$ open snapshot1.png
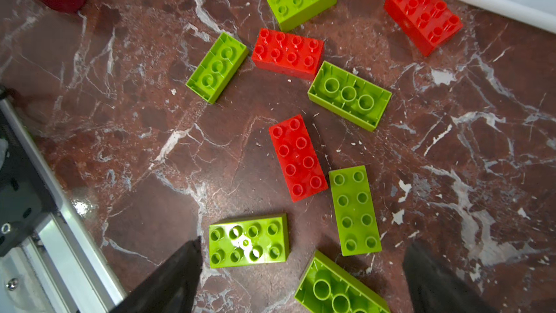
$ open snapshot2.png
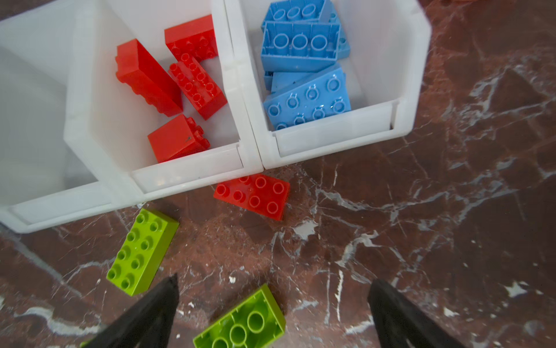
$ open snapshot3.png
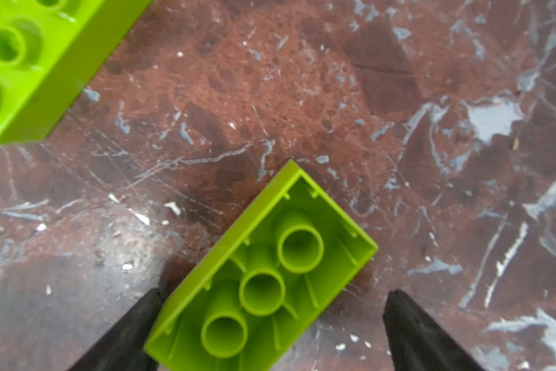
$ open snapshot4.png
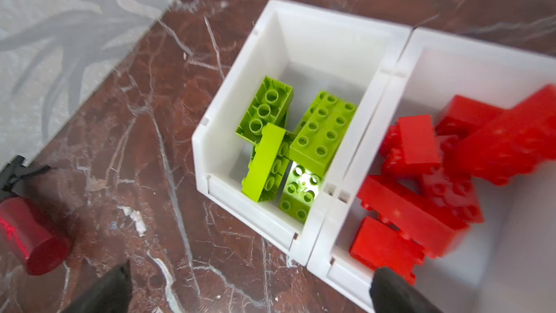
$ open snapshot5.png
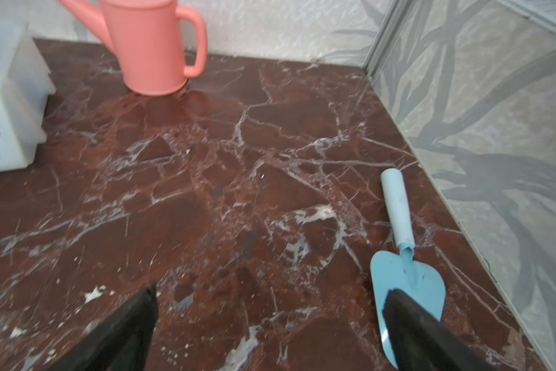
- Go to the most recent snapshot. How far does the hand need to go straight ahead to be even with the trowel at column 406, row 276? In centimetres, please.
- Close to 8.9 cm.
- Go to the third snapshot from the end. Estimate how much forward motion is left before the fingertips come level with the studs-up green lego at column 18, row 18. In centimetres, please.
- The studs-up green lego at column 18, row 18 is 1.3 cm ahead.
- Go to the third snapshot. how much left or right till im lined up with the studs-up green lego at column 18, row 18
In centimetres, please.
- About 6.2 cm left, I think.
